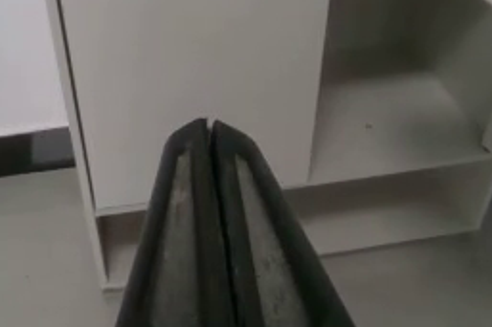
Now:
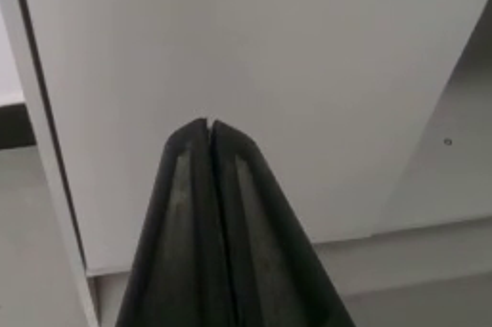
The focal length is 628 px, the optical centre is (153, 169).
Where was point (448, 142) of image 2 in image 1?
[368, 125]
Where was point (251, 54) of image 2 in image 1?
[197, 18]
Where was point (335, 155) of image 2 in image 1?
[267, 103]
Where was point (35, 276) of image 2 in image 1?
[59, 253]
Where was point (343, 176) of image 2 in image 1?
[277, 124]
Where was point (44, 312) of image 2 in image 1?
[67, 278]
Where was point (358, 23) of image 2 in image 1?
out of view
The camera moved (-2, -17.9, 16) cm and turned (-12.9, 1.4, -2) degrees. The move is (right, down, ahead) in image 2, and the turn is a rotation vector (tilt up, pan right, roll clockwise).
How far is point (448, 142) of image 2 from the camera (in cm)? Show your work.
Same point in image 1: (368, 125)
Lens distortion: small
With the camera's turn undone = (368, 125) rotated by (12.9, -1.4, 2) degrees = (363, -13)
Parallax in y = -13 − 142 = -155 px
Pixels from centre = -13 − 169 = -182 px
Depth = (focal length × move down − pixels from centre × move ahead) / parallax = (628 × (-17.9) − (-182) × 16) / (-155) = (-11241.2 − (-2912)) / (-155) = -8329.2 / (-155) = 53.7 cm
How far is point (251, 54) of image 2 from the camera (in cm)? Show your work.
Same point in image 1: (197, 18)
Lens distortion: small
With the camera's turn undone = (197, 18) rotated by (12.9, -1.4, 2) degrees = (193, -141)
Parallax in y = -141 − 54 = -195 px
Pixels from centre = -141 − 169 = -310 px
Depth = (focal length × move down − pixels from centre × move ahead) / parallax = (628 × (-17.9) − (-310) × 16) / (-195) = (-11241.2 − (-4960)) / (-195) = -6281.2 / (-195) = 32.2 cm
